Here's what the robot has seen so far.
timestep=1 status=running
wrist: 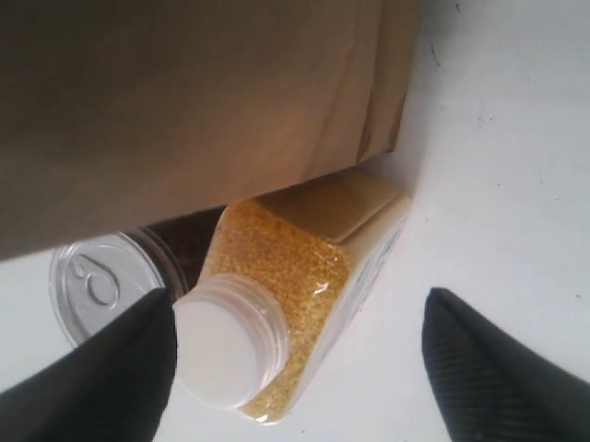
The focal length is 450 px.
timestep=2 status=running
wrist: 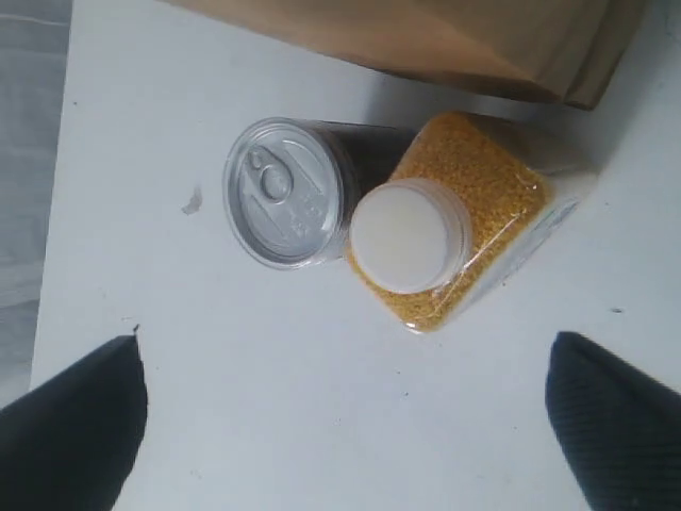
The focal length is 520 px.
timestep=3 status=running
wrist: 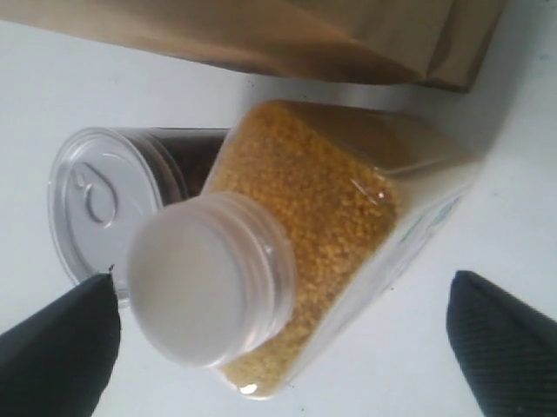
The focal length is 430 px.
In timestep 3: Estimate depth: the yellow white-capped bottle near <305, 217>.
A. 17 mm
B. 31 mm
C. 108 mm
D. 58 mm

C

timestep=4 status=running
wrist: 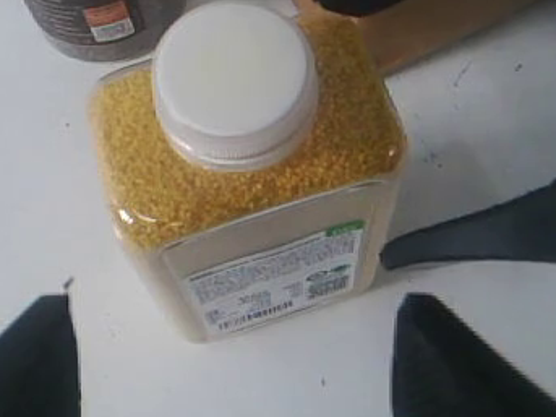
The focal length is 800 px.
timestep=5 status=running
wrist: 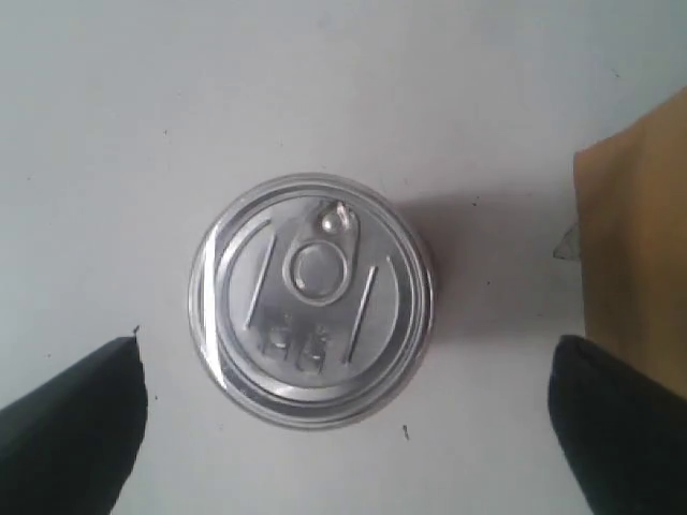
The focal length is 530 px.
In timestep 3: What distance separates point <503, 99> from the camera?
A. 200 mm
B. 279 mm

A

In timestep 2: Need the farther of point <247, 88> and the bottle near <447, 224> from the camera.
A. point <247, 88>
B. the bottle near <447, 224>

A

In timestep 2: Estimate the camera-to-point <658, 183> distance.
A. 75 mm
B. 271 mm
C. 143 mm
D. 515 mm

B

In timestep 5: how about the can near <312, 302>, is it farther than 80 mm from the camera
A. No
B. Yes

B

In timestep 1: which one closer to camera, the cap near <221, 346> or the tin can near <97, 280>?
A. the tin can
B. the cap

B

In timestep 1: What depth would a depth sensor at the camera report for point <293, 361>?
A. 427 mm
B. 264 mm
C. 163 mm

C

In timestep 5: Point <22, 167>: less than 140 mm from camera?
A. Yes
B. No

B

